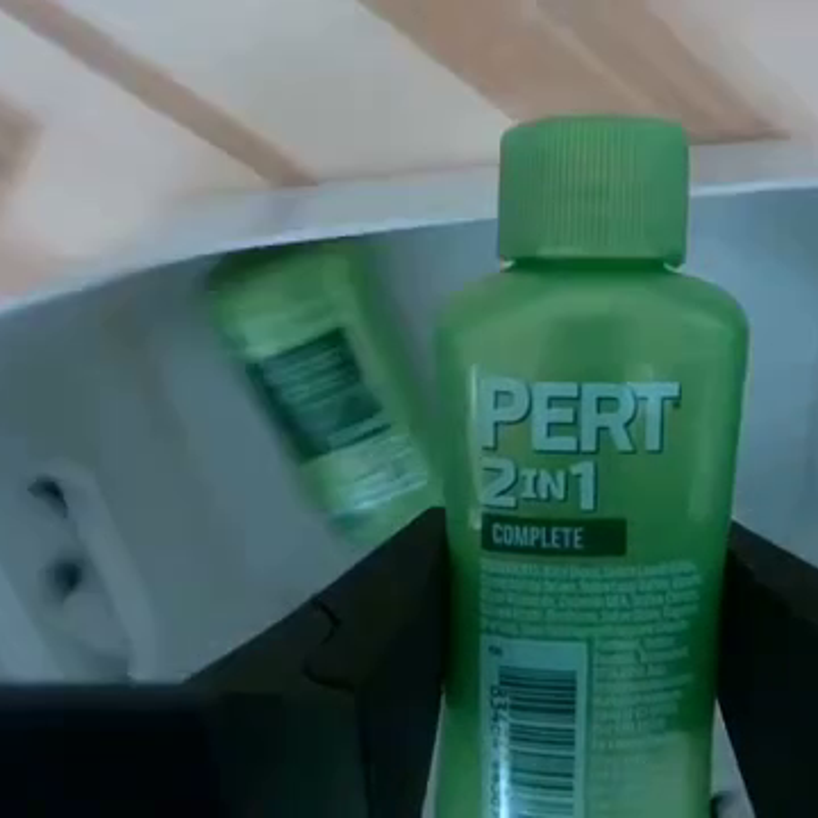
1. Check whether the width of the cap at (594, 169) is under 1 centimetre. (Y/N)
N
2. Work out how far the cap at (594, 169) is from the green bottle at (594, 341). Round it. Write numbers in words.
two centimetres
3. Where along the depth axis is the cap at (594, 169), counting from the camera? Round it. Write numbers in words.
eight centimetres
